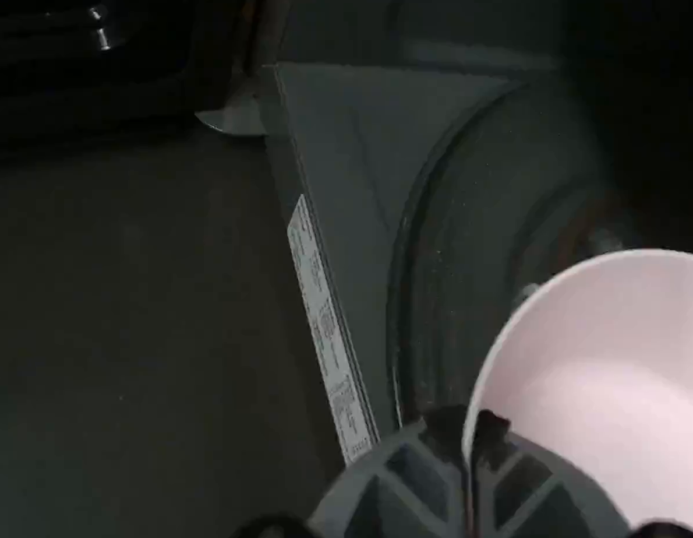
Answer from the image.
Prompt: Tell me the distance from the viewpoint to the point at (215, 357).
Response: As far as I can tell, the point at (215, 357) is 0.216 metres from the camera.

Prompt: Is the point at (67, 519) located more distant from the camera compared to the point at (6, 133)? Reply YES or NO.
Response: NO

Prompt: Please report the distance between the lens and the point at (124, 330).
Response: In camera coordinates, the point at (124, 330) has a depth of 0.212 metres.

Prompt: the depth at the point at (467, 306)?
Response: The camera sees the point at (467, 306) at a depth of 0.190 metres.

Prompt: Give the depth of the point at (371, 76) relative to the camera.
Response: Relative to the camera, the point at (371, 76) sits at a depth of 0.237 metres.

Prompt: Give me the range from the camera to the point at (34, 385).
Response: From the lens, the point at (34, 385) is about 0.196 metres away.

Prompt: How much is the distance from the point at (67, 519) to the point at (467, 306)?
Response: Taking depth into account, the point at (67, 519) and the point at (467, 306) are 0.145 metres apart.

